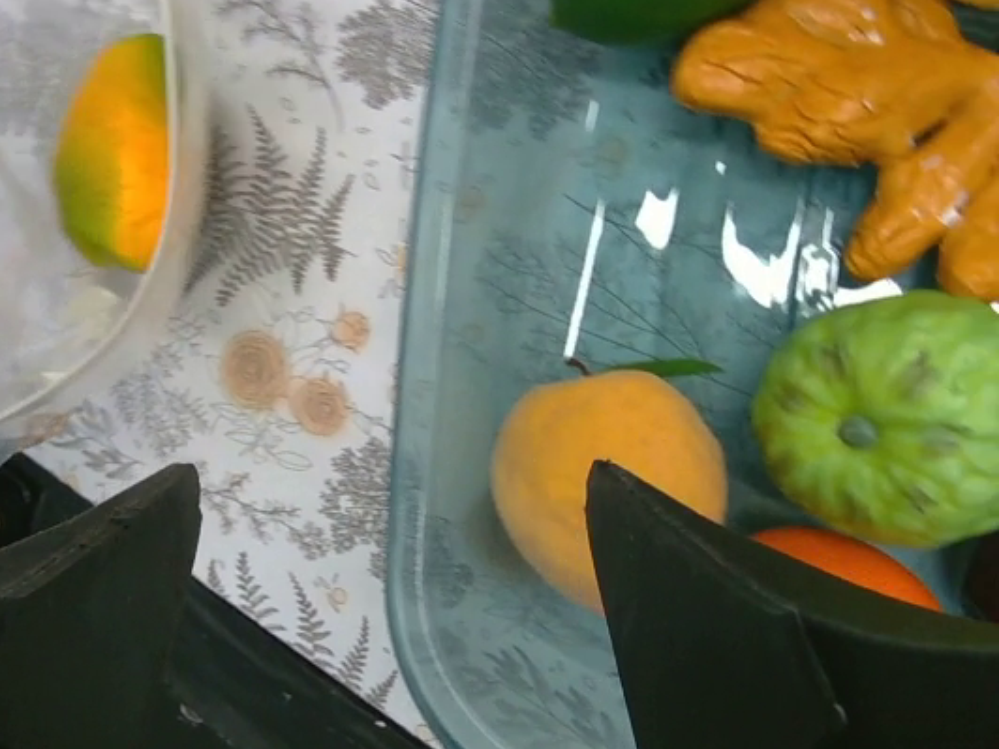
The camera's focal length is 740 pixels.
From the camera's spot, on which side of the orange-yellow fruit seen at [630, 417] should I tell someone to look for the green fruit seen at [876, 408], right or left? Answer: right
Suppose the green fruit seen at [876, 408] and the orange-yellow fruit seen at [630, 417] swapped spots. In the image, which side of the orange-yellow fruit seen at [630, 417] would the green fruit seen at [876, 408] then be on: left or right? Answer: left
